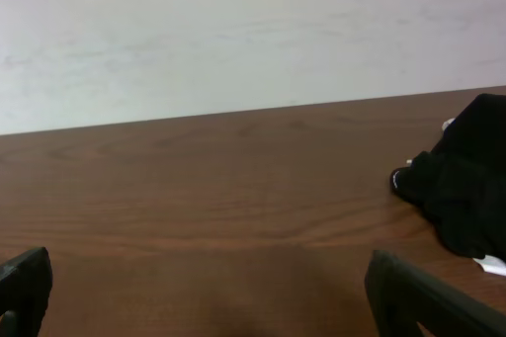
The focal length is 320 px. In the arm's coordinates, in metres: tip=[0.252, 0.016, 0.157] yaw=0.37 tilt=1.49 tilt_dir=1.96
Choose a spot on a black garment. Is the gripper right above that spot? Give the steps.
Black garment: at (462, 180)
Going straight down, the gripper lands: below the image
Gap right in the image ≈ 0.218 m
Gap up in the image ≈ 0.187 m
Image right, in the arm's axes = (cos(yaw), sin(yaw)) = (cos(0.37), sin(0.37)) = (0.932, 0.362)
Image up, in the arm's axes = (-sin(yaw), cos(yaw)) = (-0.362, 0.932)
Move = gap right × image right + gap up × image up = 0.218 × (0.932, 0.362) + 0.187 × (-0.362, 0.932) = (0.135, 0.253) m
Goal = tip + move = (0.252, 0.016) + (0.135, 0.253) = (0.387, 0.269) m
Length of the move = √(0.135² + 0.253²) = 0.287 m
Lined up (within 0.02 m)? 0.287 ≥ 0.02, so no
